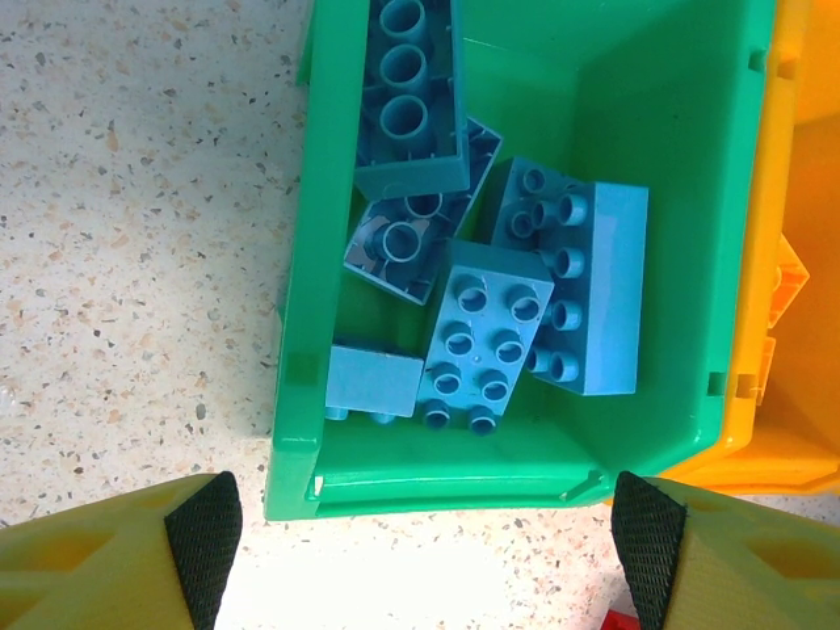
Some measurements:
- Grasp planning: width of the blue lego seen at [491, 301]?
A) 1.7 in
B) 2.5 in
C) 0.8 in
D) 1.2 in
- D
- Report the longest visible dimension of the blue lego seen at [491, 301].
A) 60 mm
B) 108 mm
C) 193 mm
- A
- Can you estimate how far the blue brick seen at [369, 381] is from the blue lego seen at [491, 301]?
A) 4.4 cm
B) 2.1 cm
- A
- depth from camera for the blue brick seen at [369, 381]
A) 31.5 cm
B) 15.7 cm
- B
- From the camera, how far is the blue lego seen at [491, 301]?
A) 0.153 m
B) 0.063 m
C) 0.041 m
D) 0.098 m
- A
